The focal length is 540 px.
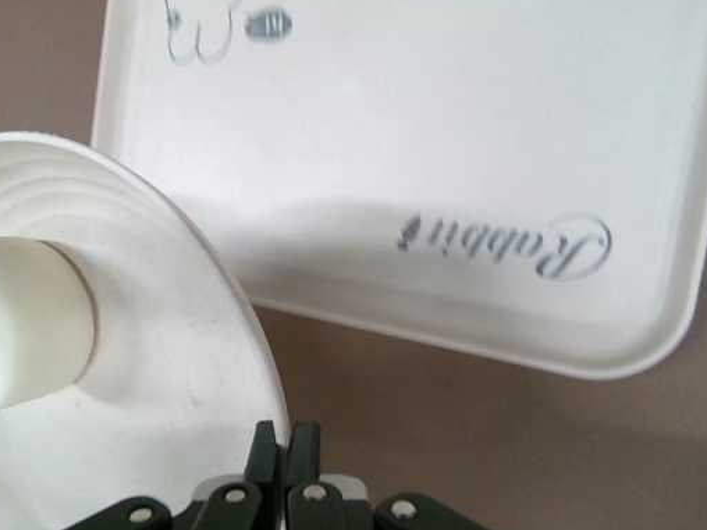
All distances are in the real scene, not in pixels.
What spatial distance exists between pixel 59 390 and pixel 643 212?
0.766 ft

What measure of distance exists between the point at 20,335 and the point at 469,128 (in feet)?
0.625

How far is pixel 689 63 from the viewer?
0.205 metres

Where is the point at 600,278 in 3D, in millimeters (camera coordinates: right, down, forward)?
(98, 5, 220)

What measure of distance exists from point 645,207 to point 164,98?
0.806 feet

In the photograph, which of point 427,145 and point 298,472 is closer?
point 298,472

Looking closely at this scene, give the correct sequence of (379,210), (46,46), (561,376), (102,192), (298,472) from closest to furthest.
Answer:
(298,472), (102,192), (561,376), (379,210), (46,46)

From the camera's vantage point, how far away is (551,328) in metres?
0.228

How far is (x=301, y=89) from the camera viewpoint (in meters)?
0.265

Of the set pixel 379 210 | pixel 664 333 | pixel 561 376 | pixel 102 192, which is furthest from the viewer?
pixel 379 210

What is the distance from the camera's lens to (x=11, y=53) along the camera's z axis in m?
0.330

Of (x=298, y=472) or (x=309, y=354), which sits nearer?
(x=298, y=472)

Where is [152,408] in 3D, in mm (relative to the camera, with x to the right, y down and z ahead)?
(-70, 50, 183)

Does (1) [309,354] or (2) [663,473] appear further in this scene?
(1) [309,354]

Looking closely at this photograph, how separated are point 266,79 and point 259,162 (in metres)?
0.042

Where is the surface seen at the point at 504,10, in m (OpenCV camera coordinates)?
(0.063, -0.108, 0.228)

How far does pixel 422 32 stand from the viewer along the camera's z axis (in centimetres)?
24.1

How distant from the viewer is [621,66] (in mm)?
214

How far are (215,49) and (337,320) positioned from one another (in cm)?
15.9

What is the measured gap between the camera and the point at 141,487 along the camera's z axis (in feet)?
0.617

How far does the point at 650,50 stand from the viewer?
0.687 ft

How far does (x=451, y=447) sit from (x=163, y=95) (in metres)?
0.240

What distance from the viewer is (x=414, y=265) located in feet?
0.814
